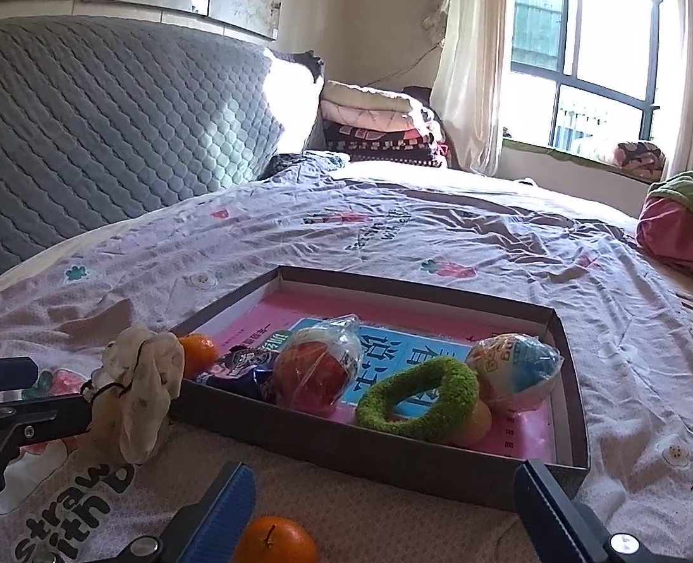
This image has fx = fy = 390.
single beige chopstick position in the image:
Not in frame
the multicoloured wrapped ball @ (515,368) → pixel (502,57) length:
268.8 cm
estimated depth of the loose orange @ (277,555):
13.0 cm
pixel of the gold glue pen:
Not found
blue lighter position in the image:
Blue lighter not found
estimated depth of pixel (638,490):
16.8 cm
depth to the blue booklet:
30.6 cm
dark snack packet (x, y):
(239,364)
